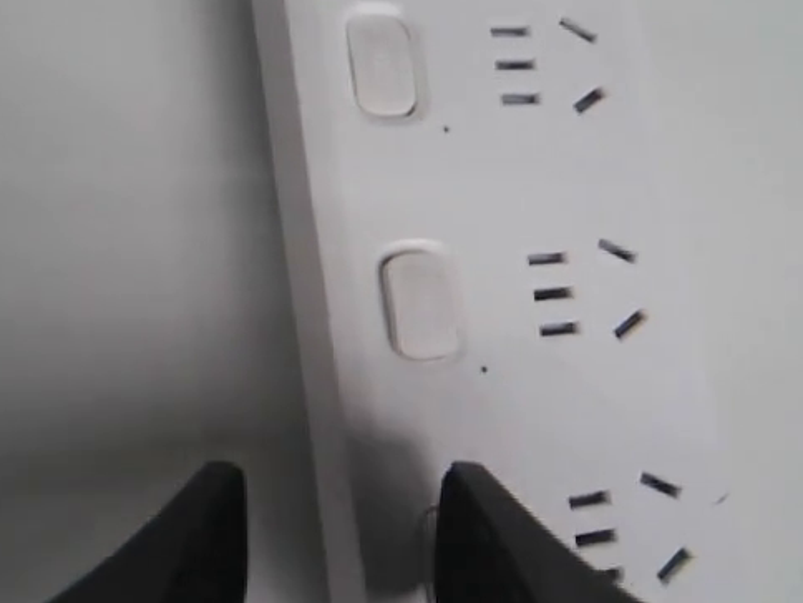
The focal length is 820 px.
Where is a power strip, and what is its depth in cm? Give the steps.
Pixel: (486, 269)
Endpoints: (306, 376), (691, 325)
Size in the image = √((691 − 306)² + (376 − 325)²) = 388 px
Real size ≈ 7.1 cm
Distance = focal length × real size / size in the image = 820 × 7.1 / 388 = 15.0 cm
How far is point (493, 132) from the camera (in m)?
0.143
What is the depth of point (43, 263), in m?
0.149
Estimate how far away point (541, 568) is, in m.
0.086
